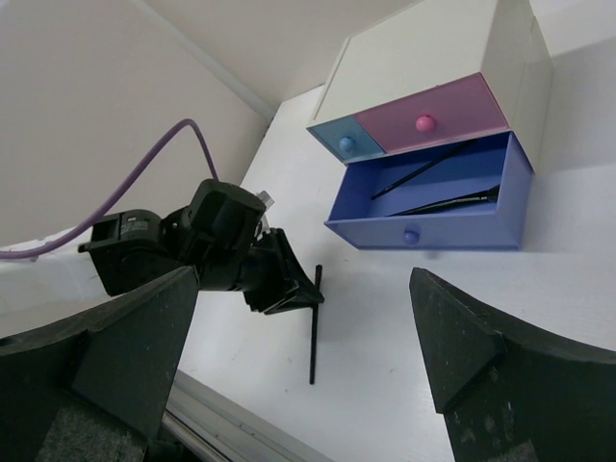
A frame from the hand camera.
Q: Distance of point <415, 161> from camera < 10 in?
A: Nope.
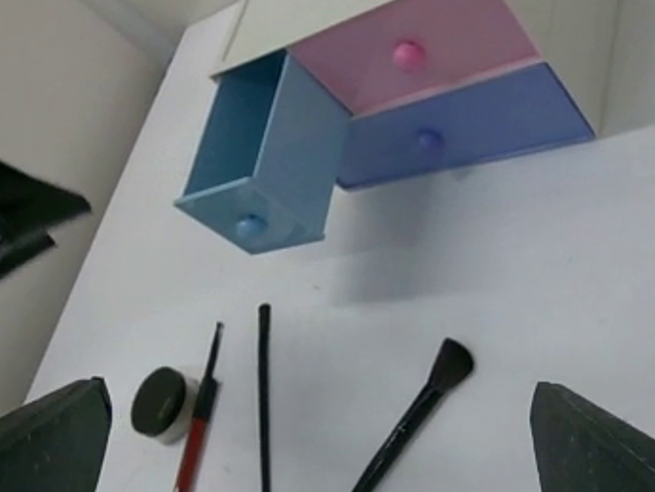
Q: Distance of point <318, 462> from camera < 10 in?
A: Nope.
